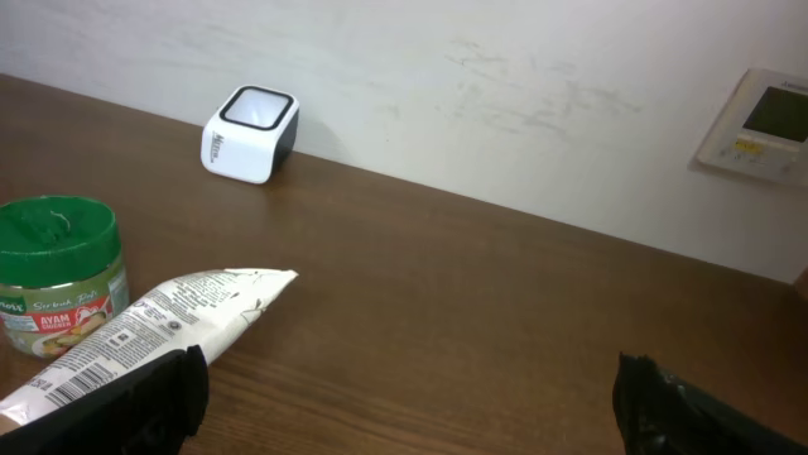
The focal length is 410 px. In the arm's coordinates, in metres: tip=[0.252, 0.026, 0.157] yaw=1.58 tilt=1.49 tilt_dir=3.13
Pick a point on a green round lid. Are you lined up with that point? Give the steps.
Green round lid: at (59, 240)
Going straight down, the gripper lands: below the picture
Gap right in the picture ≈ -0.183 m
Gap up in the picture ≈ 0.133 m
Picture right, in the arm's axes = (cos(yaw), sin(yaw)) = (cos(1.58), sin(1.58)) = (-0.009, 1.000)
Picture up, in the arm's axes = (-sin(yaw), cos(yaw)) = (-1.000, -0.009)
Move = gap right × picture right + gap up × picture up = -0.183 × (-0.009, 1.000) + 0.133 × (-1.000, -0.009) = (-0.131, -0.184) m
Target = tip + move = (0.252, 0.026) + (-0.131, -0.184) = (0.121, -0.158) m
Distance to move = √((-0.131)² + (-0.184)²) = 0.226 m
Lined up (within 0.02 m)? 0.226 ≥ 0.02, so no
